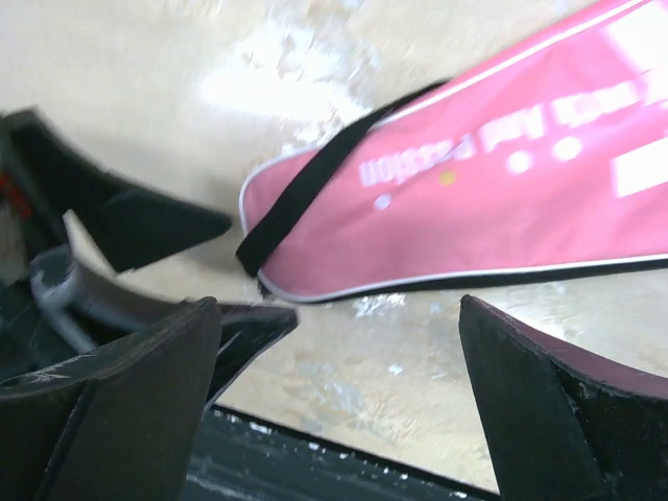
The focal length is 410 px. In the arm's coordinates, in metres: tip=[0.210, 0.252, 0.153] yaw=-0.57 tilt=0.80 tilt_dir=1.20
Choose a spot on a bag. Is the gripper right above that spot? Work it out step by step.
Bag: pixel (520, 166)
Going straight down, the gripper lands at: (377, 269)
Gap right in the image: about 0.080 m
Gap up in the image: about 0.059 m
Image right, in the arm's axes = (cos(yaw), sin(yaw)) = (cos(-0.57), sin(-0.57)) = (0.842, -0.540)
Image up, in the arm's axes = (-sin(yaw), cos(yaw)) = (0.540, 0.842)
Move = gap right * image right + gap up * image up = 0.080 * (0.842, -0.540) + 0.059 * (0.540, 0.842) = (0.099, 0.006) m
Target = tip + move = (0.210, 0.252) + (0.099, 0.006) = (0.309, 0.258) m
Distance to move = sqrt(0.099^2 + 0.006^2) = 0.099 m
Lined up (within 0.02 m)? 0.099 >= 0.02, so no
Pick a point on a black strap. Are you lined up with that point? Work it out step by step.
Black strap: pixel (265, 237)
Going straight down, the gripper lands at: (377, 269)
Gap right in the image: about -0.070 m
Gap up in the image: about 0.020 m
Image right, in the arm's axes = (cos(yaw), sin(yaw)) = (cos(-0.57), sin(-0.57)) = (0.842, -0.540)
Image up, in the arm's axes = (-sin(yaw), cos(yaw)) = (0.540, 0.842)
Move = gap right * image right + gap up * image up = -0.070 * (0.842, -0.540) + 0.020 * (0.540, 0.842) = (-0.048, 0.055) m
Target = tip + move = (0.210, 0.252) + (-0.048, 0.055) = (0.162, 0.307) m
Distance to move = sqrt((-0.048)^2 + 0.055^2) = 0.073 m
Lined up (within 0.02 m)? 0.073 >= 0.02, so no
